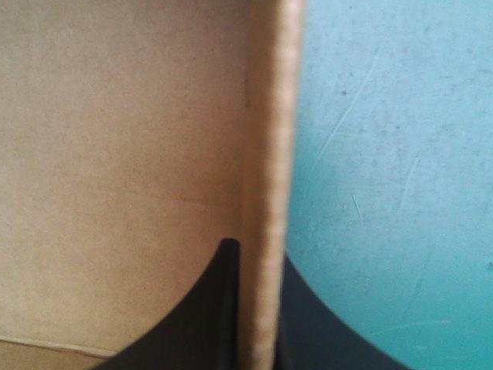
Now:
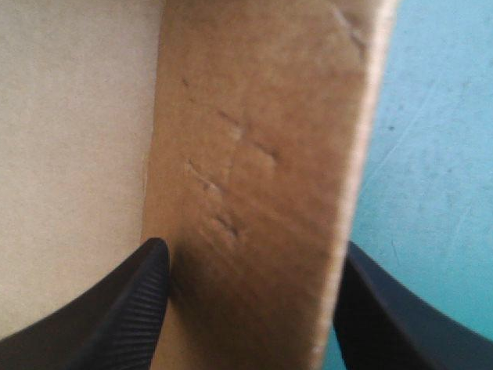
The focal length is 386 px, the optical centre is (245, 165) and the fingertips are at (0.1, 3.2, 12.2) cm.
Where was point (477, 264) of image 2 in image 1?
[428, 209]
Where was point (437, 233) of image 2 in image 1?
[391, 184]
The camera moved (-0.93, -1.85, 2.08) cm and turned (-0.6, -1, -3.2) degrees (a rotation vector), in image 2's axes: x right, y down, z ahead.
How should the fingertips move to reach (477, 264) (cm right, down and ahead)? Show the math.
Same point in image 1: (428, 209)
Lens distortion: small
With the camera's turn undone = (428, 209) rotated by (0.6, 1, 3.2) degrees = (433, 216)
Disparity in y = 216 - 264 = -48 px
Pixels from centre = 216 - 165 = 51 px
Depth = (focal length * move down - pixels from centre * move ahead) / disparity = (386 * (-1.85) - 51 * 2.08) / (-48) = (-714.1 - 106.08) / (-48) = -820.18 / (-48) = 17.1 cm
Right of the camera = (x - centre x) * depth / focal length = (477 - 245) * 17.1 / 386 = 10.3 cm
Down from the camera = (y - centre y) * depth / focal length = (264 - 165) * 17.1 / 386 = 4.4 cm
From the fingertips = (right, down, depth) - fingertips = (10.3, 4.4, 17.1) - (0.1, 3.2, 12.2) = (10.2, 1.2, 4.9) cm
Would closing now pinch that exact spot? no
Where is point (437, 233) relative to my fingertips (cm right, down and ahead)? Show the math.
Same point in image 1: (391, 184)
Lens distortion: small
With the camera's turn undone = (391, 184) rotated by (0.6, 1, 3.2) degrees = (397, 188)
Disparity in y = 188 - 233 = -45 px
Pixels from centre = 188 - 165 = 23 px
Depth = (focal length * move down - pixels from centre * move ahead) / disparity = (386 * (-1.85) - 23 * 2.08) / (-45) = (-714.1 - 47.84) / (-45) = -761.94 / (-45) = 16.9 cm
Right of the camera = (x - centre x) * depth / focal length = (437 - 245) * 16.9 / 386 = 8.4 cm
Down from the camera = (y - centre y) * depth / focal length = (233 - 165) * 16.9 / 386 = 3.0 cm
From the fingertips = (right, down, depth) - fingertips = (8.4, 3.0, 16.9) - (0.1, 3.2, 12.2) = (8.3, -0.2, 4.7) cm
Would closing now pinch that exact spot? no
